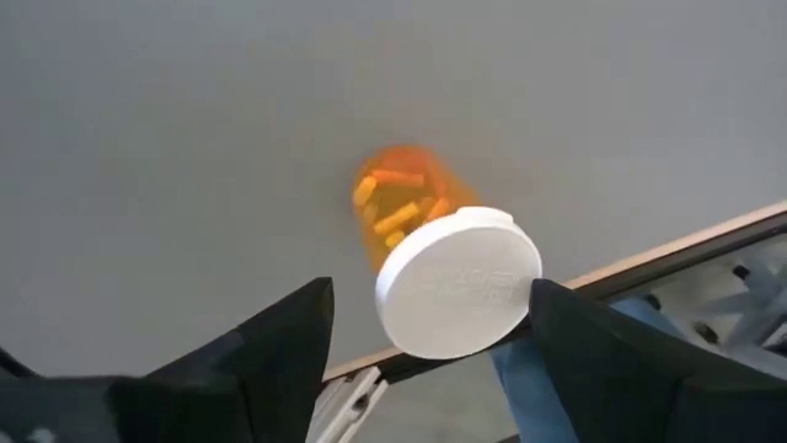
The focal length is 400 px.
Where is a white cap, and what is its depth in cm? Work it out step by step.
Position in the image: (460, 270)
Endpoints: (386, 332), (527, 238)
Size in the image = √((527 − 386)² + (332 − 238)²) = 169 px
Actual size ≈ 4.2 cm
Depth = focal length × actual size ÷ size in the image = 400 × 4.2 ÷ 169 = 9.9 cm
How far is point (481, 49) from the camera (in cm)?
13.5
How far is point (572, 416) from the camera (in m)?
0.086
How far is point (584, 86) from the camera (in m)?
0.146
